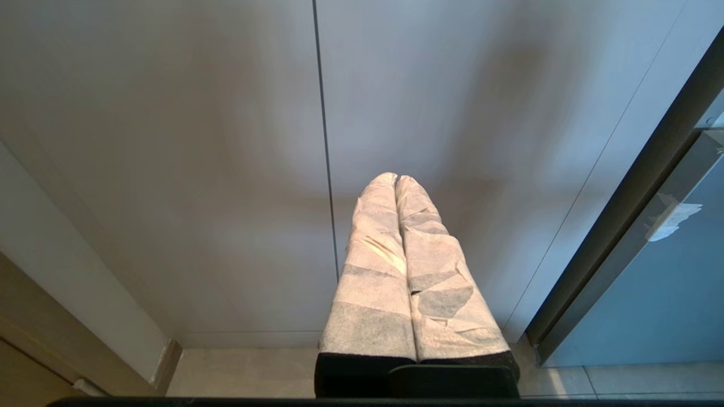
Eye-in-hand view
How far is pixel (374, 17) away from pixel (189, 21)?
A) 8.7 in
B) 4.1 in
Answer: A
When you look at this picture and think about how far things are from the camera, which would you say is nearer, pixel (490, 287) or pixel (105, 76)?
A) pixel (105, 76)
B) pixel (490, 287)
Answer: A
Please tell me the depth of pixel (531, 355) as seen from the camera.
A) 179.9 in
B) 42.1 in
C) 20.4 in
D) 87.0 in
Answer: B
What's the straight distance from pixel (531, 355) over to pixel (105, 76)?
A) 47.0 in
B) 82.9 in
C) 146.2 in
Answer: A
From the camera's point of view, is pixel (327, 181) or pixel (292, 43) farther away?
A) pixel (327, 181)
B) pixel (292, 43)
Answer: A
